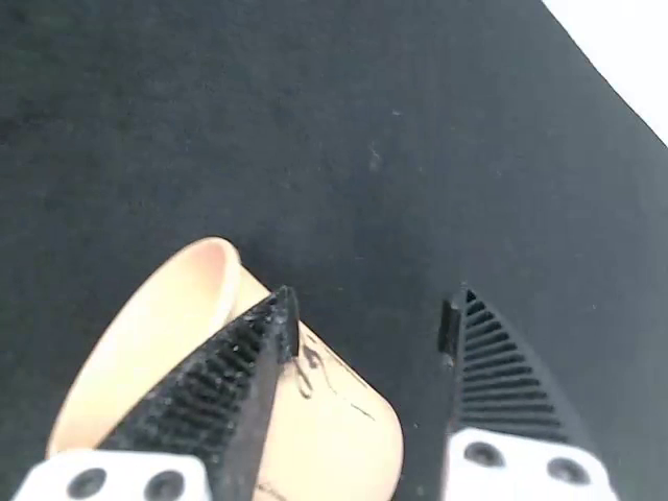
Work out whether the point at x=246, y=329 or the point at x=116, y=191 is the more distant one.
The point at x=116, y=191

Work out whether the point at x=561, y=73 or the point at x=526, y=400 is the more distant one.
The point at x=561, y=73

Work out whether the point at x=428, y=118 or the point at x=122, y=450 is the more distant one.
The point at x=428, y=118

